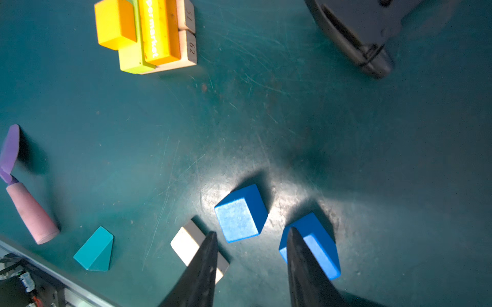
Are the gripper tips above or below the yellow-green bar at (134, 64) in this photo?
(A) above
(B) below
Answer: B
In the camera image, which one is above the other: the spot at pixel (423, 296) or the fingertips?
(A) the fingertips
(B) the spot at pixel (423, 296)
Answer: A
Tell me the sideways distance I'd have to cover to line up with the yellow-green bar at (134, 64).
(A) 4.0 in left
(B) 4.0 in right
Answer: A
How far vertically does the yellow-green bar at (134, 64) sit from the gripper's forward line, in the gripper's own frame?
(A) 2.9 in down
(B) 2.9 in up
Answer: B
